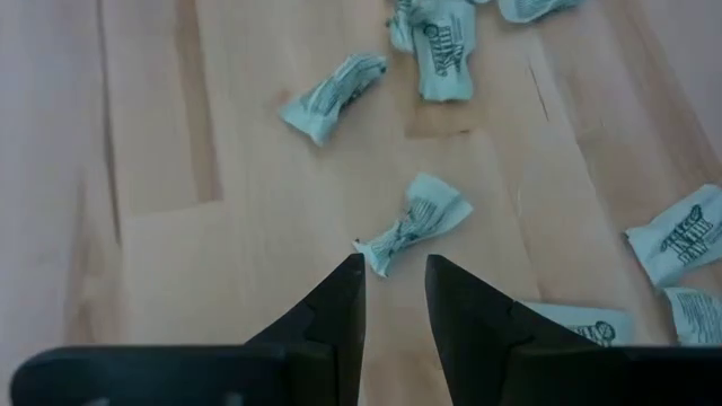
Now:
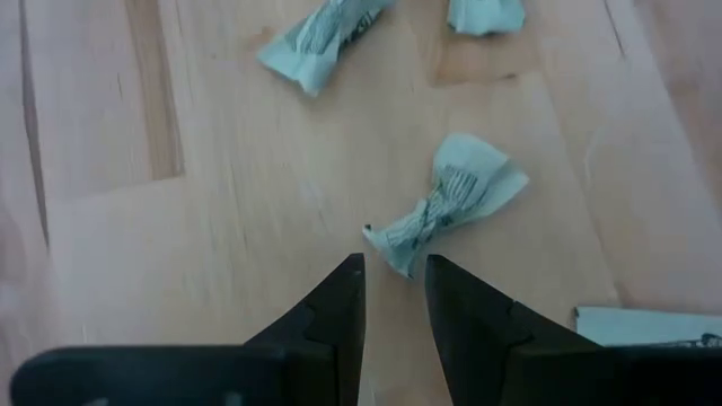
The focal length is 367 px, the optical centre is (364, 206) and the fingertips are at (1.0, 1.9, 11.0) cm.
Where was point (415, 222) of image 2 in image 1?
[391, 237]
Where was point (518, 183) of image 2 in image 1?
[465, 211]
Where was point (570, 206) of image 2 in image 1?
[504, 228]
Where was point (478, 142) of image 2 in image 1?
[438, 180]
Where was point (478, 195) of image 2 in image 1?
[437, 219]
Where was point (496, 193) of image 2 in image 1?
[450, 218]
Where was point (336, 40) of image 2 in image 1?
[338, 104]
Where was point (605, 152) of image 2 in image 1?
[531, 189]
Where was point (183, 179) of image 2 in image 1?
[222, 203]
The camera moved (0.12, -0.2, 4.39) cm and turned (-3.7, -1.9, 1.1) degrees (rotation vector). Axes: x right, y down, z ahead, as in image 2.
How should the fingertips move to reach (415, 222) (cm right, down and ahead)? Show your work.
Match in image 1: (391, 237)
Lens distortion: small
Without the rotation = (391, 237) rotated by (3.7, 1.9, -1.1) degrees = (404, 213)
Shift in x = 404 - 415 = -11 px
Pixels from centre = 404 - 364 = 40 px
Depth = (focal length · move right - pixels from centre · move ahead) / shift = (367 · 0.12 - 40 · 4.39) / (-11) = (44.04 - 175.6) / (-11) = -131.56 / (-11) = 12.0 cm
Right of the camera = (x - centre x) · depth / focal length = (415 - 364) · 12.0 / 367 = 1.7 cm
Down from the camera = (y - centre y) · depth / focal length = (222 - 206) · 12.0 / 367 = 0.5 cm
From the fingertips = (right, down, depth) - fingertips = (1.7, 0.5, 12.0) - (1.0, 1.9, 11.0) = (0.7, -1.4, 1.0) cm
Would the fingertips close on that exact spot? maybe
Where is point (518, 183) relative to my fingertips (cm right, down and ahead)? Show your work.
Match in image 1: (465, 211)
Lens distortion: small
Without the rotation = (465, 211) rotated by (3.7, 1.9, -1.1) degrees = (478, 185)
Shift in x = 478 - 518 = -40 px
Pixels from centre = 478 - 364 = 114 px
Depth = (focal length · move right - pixels from centre · move ahead) / shift = (367 · 0.12 - 114 · 4.39) / (-40) = (44.04 - 500.46) / (-40) = -456.42 / (-40) = 11.4 cm
Right of the camera = (x - centre x) · depth / focal length = (518 - 364) · 11.4 / 367 = 4.8 cm
Down from the camera = (y - centre y) · depth / focal length = (183 - 206) · 11.4 / 367 = -0.7 cm
From the fingertips = (right, down, depth) - fingertips = (4.8, -0.7, 11.4) - (1.0, 1.9, 11.0) = (3.8, -2.6, 0.4) cm
Would the fingertips close on that exact spot? no
